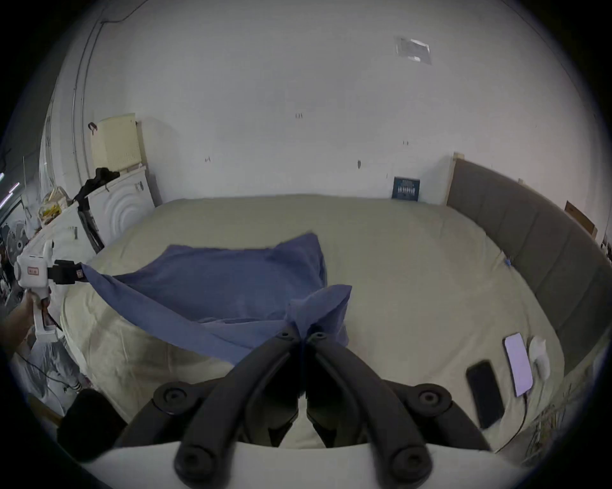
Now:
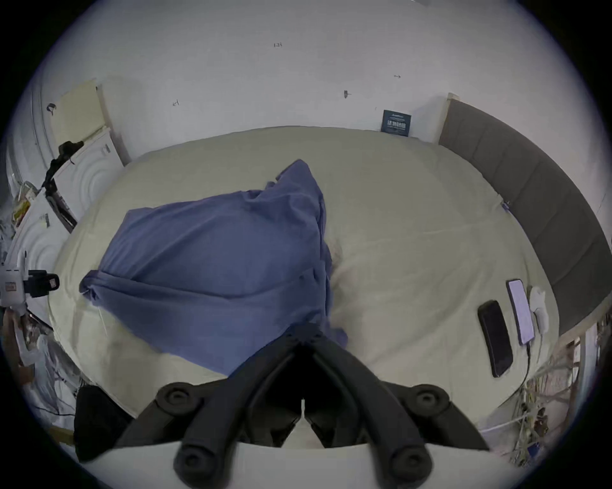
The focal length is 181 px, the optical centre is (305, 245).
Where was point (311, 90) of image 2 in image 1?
[328, 160]
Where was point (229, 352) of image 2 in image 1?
hidden
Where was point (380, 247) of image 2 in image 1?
[375, 317]
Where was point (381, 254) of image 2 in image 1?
[375, 323]
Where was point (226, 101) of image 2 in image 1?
[252, 165]
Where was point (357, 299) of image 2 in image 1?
hidden
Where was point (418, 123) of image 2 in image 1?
[426, 187]
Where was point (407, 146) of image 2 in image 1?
[414, 213]
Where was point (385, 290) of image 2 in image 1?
[375, 355]
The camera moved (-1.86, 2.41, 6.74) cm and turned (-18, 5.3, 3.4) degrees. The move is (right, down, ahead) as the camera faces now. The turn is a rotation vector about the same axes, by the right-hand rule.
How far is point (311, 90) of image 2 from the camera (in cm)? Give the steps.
In image 1: (328, 160)
Lens distortion: too large to triangulate
Depth by eye ≈ 70.2 cm
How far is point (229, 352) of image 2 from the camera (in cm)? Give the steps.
In image 1: hidden, so can't triangulate
Depth by eye ≈ 18.8 cm
